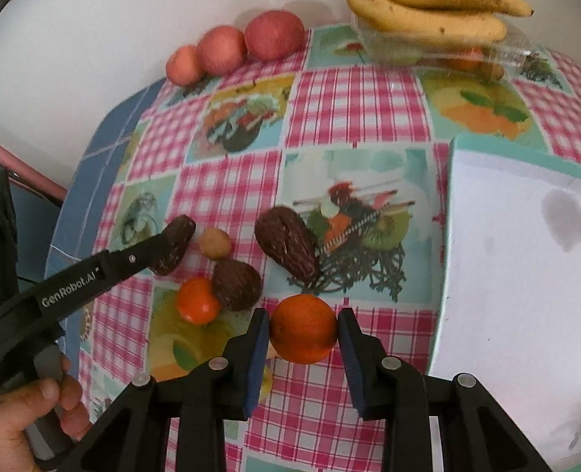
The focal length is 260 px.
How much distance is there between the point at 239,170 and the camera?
0.225m

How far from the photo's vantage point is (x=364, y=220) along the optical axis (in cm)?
17.3

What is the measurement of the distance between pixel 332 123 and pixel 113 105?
60.9cm

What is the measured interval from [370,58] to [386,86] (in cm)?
6.4

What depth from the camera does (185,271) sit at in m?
0.214

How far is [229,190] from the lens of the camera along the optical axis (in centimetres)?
22.3

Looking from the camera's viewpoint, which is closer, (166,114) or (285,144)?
(285,144)

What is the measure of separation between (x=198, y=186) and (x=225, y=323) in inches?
5.30

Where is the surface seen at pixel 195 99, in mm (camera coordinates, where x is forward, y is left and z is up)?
(306, 134, 192)

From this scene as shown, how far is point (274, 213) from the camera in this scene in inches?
6.55

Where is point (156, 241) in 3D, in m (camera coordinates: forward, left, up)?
(0.174, 0.101, -0.003)

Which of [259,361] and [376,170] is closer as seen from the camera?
[259,361]

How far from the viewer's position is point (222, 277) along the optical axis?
16.7 centimetres

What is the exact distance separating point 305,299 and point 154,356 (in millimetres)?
178

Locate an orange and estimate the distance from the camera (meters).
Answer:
(303, 329), 0.111 meters

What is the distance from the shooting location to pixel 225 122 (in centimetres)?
25.7

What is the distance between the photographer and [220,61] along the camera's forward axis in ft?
0.914

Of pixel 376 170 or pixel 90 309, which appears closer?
pixel 376 170
